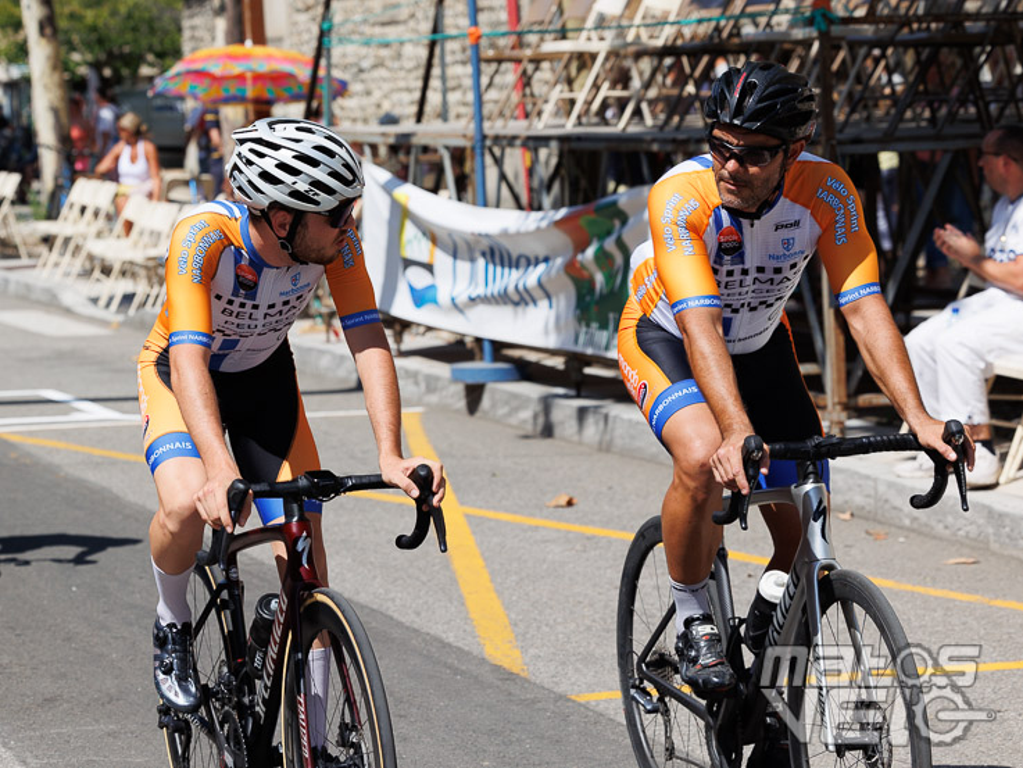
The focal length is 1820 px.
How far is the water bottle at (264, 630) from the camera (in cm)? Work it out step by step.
Edge pixels: (272, 593), (252, 676)
Actual span ≈ 20.2 cm
Span in the image = √((272 − 252)² + (676 − 593)²) = 85 px
Distance = focal length × actual span / span in the image = 1820 × 20.2 / 85 = 432.5 cm
